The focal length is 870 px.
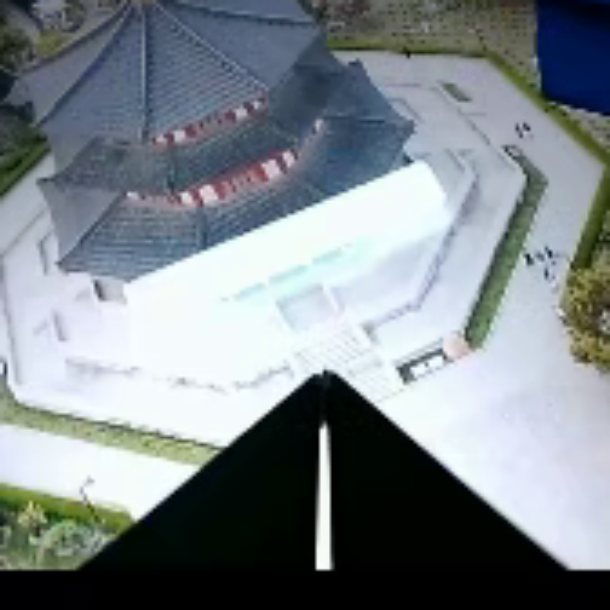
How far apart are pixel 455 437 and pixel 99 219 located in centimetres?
30.4

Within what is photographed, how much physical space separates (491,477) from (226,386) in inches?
7.38

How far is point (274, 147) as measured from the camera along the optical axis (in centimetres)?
68.4

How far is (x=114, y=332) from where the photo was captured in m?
0.62

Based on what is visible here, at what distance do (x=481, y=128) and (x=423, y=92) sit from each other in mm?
56

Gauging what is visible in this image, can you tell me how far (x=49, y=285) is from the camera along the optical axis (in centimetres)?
63.1

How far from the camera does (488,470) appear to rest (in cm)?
56.5

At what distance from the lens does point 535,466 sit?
1.851 ft

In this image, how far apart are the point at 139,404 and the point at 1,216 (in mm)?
182

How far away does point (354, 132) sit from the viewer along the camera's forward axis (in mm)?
695

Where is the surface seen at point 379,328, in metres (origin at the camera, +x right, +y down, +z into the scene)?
(0.054, 0.017, 0.632)

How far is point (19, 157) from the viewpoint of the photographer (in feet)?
2.18

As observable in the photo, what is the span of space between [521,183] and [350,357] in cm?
20.2

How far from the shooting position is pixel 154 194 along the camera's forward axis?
2.180 feet

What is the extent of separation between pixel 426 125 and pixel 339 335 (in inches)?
7.65

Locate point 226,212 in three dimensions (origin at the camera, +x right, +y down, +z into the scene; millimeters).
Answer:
(-60, -71, 665)

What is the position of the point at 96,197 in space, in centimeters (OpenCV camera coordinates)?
(-15.8, -8.1, 65.9)

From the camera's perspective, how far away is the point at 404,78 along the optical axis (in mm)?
713
